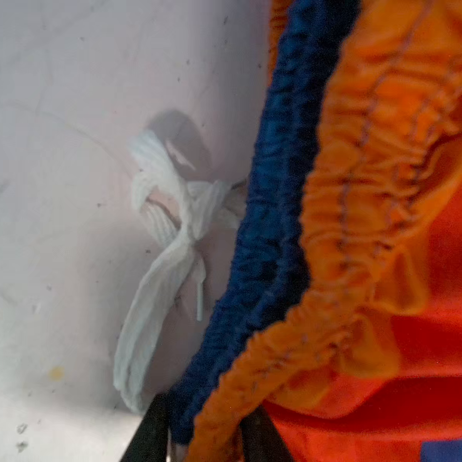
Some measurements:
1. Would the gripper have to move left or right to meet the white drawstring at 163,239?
left
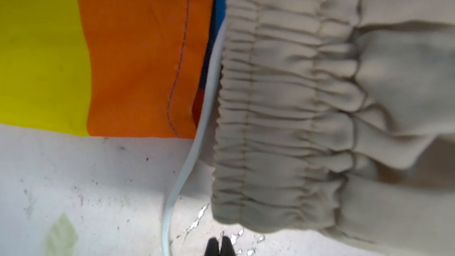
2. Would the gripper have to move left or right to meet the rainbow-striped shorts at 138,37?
left
